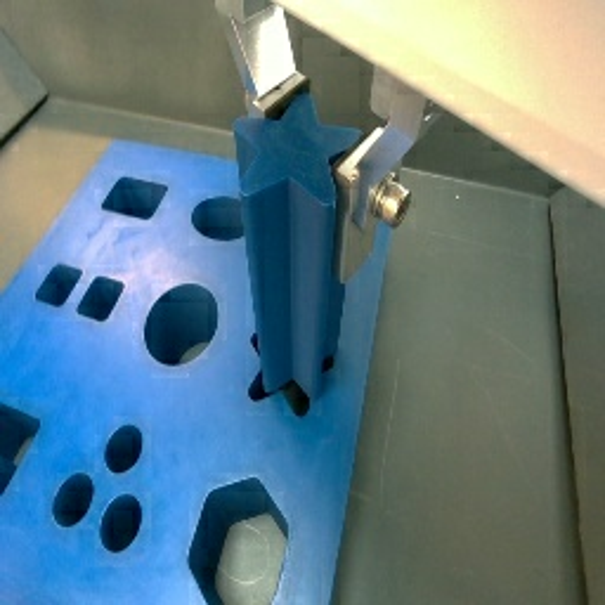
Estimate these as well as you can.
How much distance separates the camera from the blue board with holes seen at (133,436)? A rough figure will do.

190 mm.

